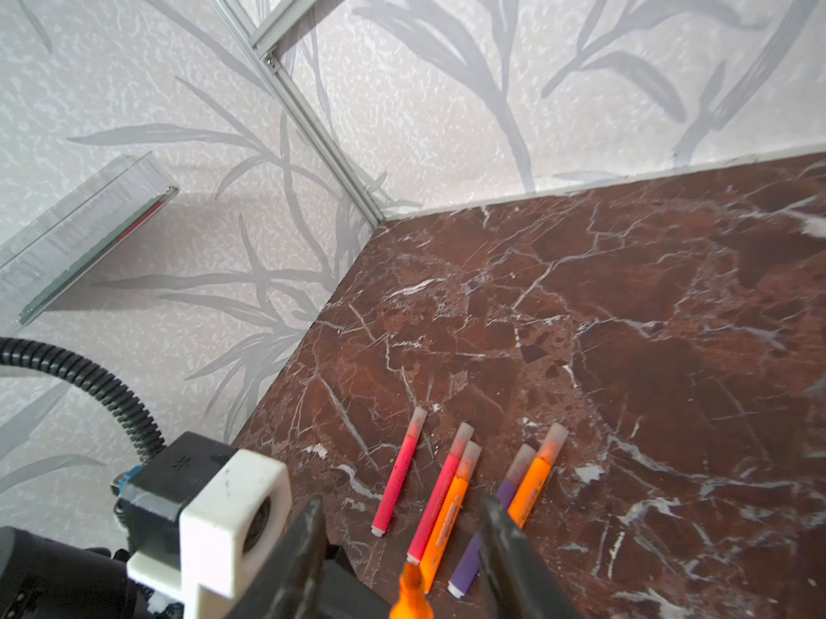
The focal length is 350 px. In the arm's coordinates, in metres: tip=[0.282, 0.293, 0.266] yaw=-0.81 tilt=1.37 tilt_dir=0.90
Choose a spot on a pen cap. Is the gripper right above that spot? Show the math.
Pen cap: pixel (525, 456)
Going straight down, the gripper lands: below the picture
Gap right in the picture ≈ -0.009 m
Gap up in the picture ≈ 0.122 m
Picture right, in the arm's axes = (cos(yaw), sin(yaw)) = (cos(-0.81), sin(-0.81)) = (0.689, -0.724)
Picture up, in the arm's axes = (-sin(yaw), cos(yaw)) = (0.724, 0.689)
Move = gap right · picture right + gap up · picture up = -0.009 · (0.689, -0.724) + 0.122 · (0.724, 0.689) = (0.082, 0.091) m
Goal = tip + move = (0.282, 0.293) + (0.082, 0.091) = (0.364, 0.384) m
Length of the move = √(0.082² + 0.091²) = 0.122 m
Lined up (within 0.02 m)? 0.122 ≥ 0.02, so no
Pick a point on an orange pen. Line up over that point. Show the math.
Orange pen: pixel (456, 493)
Going straight down, the gripper lands: below the picture
Gap right in the picture ≈ -0.082 m
Gap up in the picture ≈ 0.108 m
Picture right, in the arm's axes = (cos(yaw), sin(yaw)) = (cos(-0.81), sin(-0.81)) = (0.689, -0.724)
Picture up, in the arm's axes = (-sin(yaw), cos(yaw)) = (0.724, 0.689)
Move = gap right · picture right + gap up · picture up = -0.082 · (0.689, -0.724) + 0.108 · (0.724, 0.689) = (0.022, 0.134) m
Goal = tip + move = (0.282, 0.293) + (0.022, 0.134) = (0.304, 0.427) m
Length of the move = √(0.022² + 0.134²) = 0.136 m
Lined up before the move (within 0.02 m)? 0.136 ≥ 0.02, so no
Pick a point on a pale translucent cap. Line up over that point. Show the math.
Pale translucent cap: pixel (556, 437)
Going straight down, the gripper lands: below the picture
Gap right in the picture ≈ 0.022 m
Gap up in the picture ≈ 0.131 m
Picture right, in the arm's axes = (cos(yaw), sin(yaw)) = (cos(-0.81), sin(-0.81)) = (0.689, -0.724)
Picture up, in the arm's axes = (-sin(yaw), cos(yaw)) = (0.724, 0.689)
Move = gap right · picture right + gap up · picture up = 0.022 · (0.689, -0.724) + 0.131 · (0.724, 0.689) = (0.110, 0.074) m
Goal = tip + move = (0.282, 0.293) + (0.110, 0.074) = (0.392, 0.367) m
Length of the move = √(0.110² + 0.074²) = 0.133 m
Lined up before the move (within 0.02 m)? 0.133 ≥ 0.02, so no
